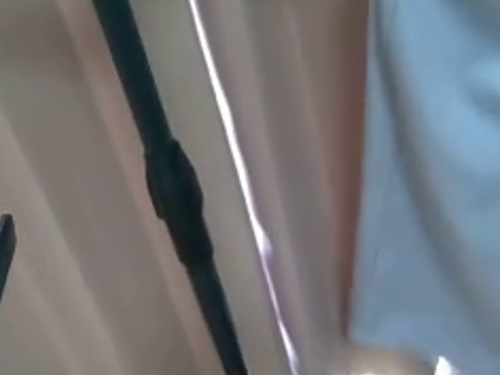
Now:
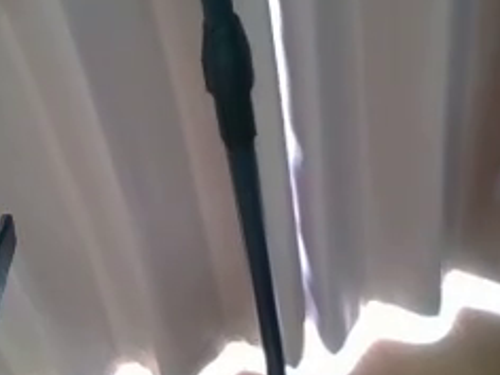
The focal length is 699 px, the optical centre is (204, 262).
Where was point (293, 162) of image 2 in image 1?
[263, 252]
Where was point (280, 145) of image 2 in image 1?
[248, 237]
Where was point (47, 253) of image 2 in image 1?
out of view
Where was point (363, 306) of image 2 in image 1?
out of view
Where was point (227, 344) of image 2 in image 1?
out of view
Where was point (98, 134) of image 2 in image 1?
[64, 254]
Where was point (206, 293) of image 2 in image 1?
out of view
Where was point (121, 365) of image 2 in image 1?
out of view
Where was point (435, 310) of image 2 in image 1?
out of view
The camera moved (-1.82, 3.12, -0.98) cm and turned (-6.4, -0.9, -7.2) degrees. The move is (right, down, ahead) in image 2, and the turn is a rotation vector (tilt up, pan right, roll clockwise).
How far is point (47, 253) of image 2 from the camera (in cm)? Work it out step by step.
Same point in image 1: out of view, so can't triangulate
Depth ≈ 97.7 cm
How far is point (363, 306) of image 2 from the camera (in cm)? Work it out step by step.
Same point in image 1: out of view, so can't triangulate
Depth ≈ 117.7 cm
